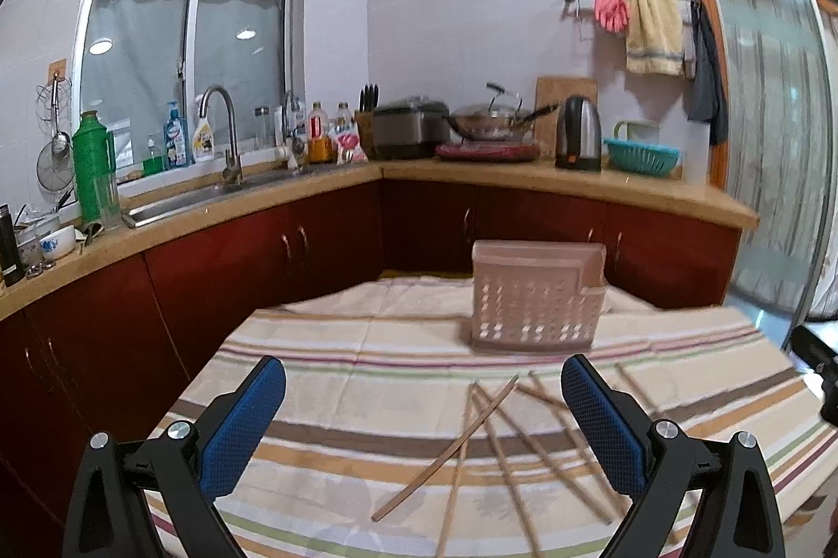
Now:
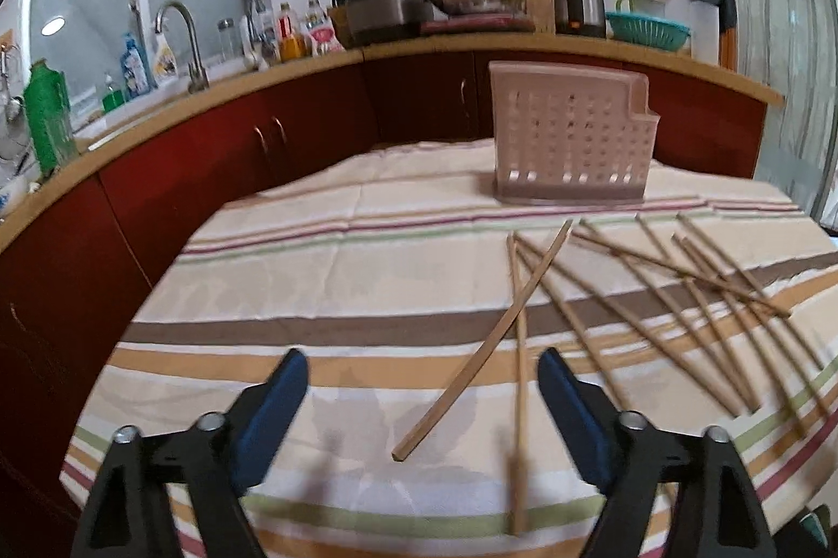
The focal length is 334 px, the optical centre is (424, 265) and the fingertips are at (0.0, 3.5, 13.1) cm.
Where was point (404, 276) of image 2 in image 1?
[392, 407]
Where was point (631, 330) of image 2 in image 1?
[539, 460]
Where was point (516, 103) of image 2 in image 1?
[489, 284]
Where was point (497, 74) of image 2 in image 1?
[476, 262]
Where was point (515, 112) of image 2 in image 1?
[487, 290]
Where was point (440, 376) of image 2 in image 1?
[406, 477]
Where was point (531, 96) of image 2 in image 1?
[500, 280]
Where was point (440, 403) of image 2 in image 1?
[404, 492]
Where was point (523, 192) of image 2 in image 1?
[490, 345]
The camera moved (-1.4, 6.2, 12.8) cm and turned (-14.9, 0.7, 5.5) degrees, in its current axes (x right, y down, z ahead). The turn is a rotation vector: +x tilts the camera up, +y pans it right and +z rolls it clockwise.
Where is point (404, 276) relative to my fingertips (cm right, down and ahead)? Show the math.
In image 1: (392, 407)
Lens distortion: too large to triangulate
Depth by eye ≈ 27.1 cm
Right of the camera = (x - centre x) · depth / focal length = (404 - 424) · 27.1 / 334 = -1.6 cm
Down from the camera = (y - centre y) · depth / focal length = (276 - 265) · 27.1 / 334 = 0.9 cm
From the fingertips = (right, down, depth) - fingertips = (-1.6, 0.9, 27.1) - (0.0, 3.5, 13.1) = (-1.6, -2.6, 14.0) cm
Between the fingers? no
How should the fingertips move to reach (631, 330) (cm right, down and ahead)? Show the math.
In image 1: (539, 460)
Lens distortion: significant, but it mostly cancels in the depth
Without the rotation = (539, 460) rotated by (14.9, -0.7, -5.5) degrees = (535, 346)
Shift in x = 535 - 631 = -96 px
Pixels from centre = 535 - 424 = 111 px
Depth = (focal length · move right - pixels from centre · move ahead) / shift = (334 · (-1.4) - 111 · 12.8) / (-96) = (-467.6 - 1420.8) / (-96) = -1888.4 / (-96) = 19.7 cm
Right of the camera ≈ 14.4 cm
Down from the camera ≈ 4.5 cm
From the fingertips = (right, down, depth) - fingertips = (14.4, 4.5, 19.7) - (0.0, 3.5, 13.1) = (14.4, 1.0, 6.6) cm
Between the fingers? no
